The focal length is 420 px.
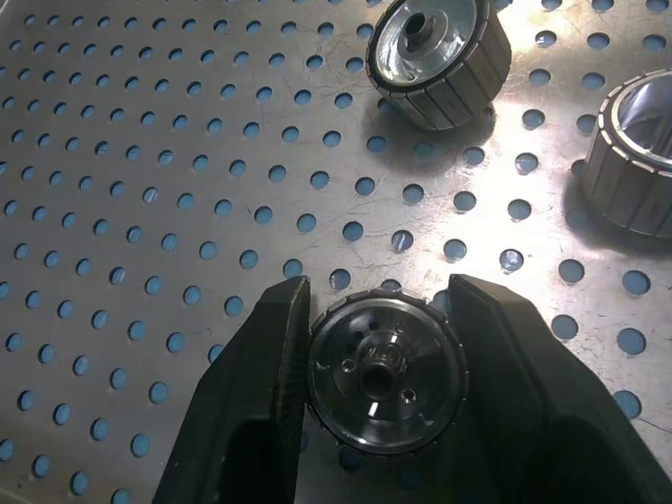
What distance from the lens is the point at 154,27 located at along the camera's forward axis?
173mm

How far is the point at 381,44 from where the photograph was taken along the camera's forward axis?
0.371 feet

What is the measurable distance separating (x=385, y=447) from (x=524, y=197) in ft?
0.245

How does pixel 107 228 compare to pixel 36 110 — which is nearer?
pixel 107 228

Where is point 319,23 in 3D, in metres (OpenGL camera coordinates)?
(-0.006, 0.084, -0.149)

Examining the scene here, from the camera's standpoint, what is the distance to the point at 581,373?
67mm

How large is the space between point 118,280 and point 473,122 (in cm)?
12.5

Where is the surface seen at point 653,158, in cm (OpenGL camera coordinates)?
(6.7, 2.0, -8.5)

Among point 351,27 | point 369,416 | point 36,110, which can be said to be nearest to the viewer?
point 369,416

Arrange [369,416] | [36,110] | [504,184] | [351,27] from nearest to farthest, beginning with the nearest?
[369,416] → [504,184] → [351,27] → [36,110]

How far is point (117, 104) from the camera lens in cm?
16.3

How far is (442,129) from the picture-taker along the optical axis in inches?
4.69

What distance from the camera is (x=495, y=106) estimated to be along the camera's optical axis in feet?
0.402

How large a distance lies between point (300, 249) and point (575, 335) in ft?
0.251

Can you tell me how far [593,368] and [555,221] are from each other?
0.125 ft

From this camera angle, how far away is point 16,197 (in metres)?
0.162

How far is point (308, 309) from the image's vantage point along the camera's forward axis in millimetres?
115

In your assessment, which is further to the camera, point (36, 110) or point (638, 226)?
point (36, 110)

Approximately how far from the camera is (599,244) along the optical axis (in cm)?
10.5

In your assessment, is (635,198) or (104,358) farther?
(104,358)

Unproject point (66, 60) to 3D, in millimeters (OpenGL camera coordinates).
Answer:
(-118, 86, -179)

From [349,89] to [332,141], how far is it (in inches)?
0.77
